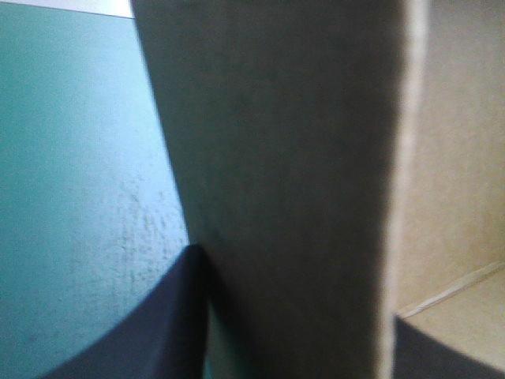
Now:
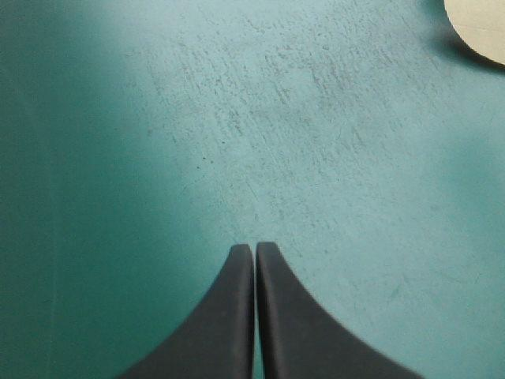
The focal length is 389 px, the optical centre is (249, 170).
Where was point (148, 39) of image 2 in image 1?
[91, 175]
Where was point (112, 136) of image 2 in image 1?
out of view
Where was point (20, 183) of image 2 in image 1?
out of view
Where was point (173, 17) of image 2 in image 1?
[137, 154]
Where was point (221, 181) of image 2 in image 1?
out of view
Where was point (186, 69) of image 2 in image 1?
[125, 243]
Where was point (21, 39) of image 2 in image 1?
out of view
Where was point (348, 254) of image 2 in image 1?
out of view
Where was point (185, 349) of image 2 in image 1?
on the gripper
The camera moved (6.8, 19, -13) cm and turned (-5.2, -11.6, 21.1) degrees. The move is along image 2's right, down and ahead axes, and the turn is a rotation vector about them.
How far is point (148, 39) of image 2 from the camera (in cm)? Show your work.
Match in image 1: (91, 175)
Lens distortion: small
Corrected for the turn = (91, 175) rotated by (5.2, 11.6, -21.1) degrees = (181, 180)
Parallax in y = 180 - 39 = 141 px
Pixels from centre = 180 - 170 = 10 px
Depth = (focal length * move down - pixels from centre * move ahead) / parallax = (389 * 19 - 10 * (-13)) / 141 = (7391 - (-130)) / 141 = 7521 / 141 = 53.3 cm
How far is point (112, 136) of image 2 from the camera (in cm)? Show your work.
Match in image 1: out of view, so can't triangulate
Depth ~ 47.2 cm
